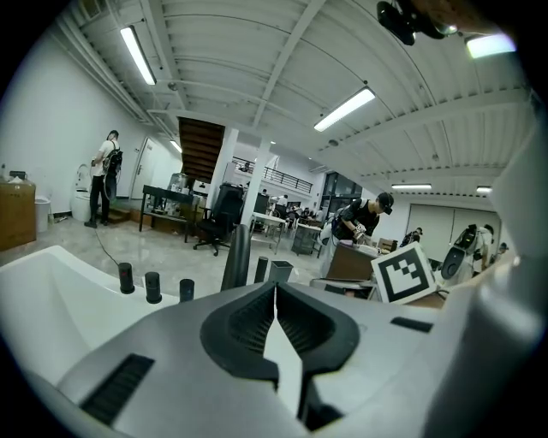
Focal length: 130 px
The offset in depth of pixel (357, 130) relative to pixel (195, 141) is -1.14 m.
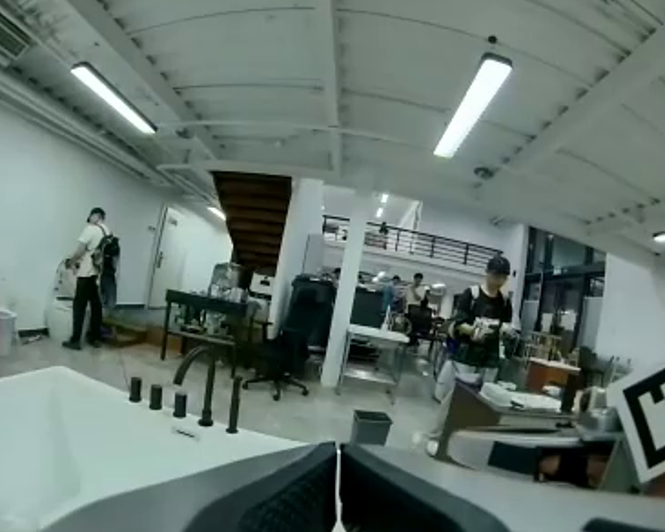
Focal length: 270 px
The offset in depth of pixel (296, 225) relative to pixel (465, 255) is -1.45 m.
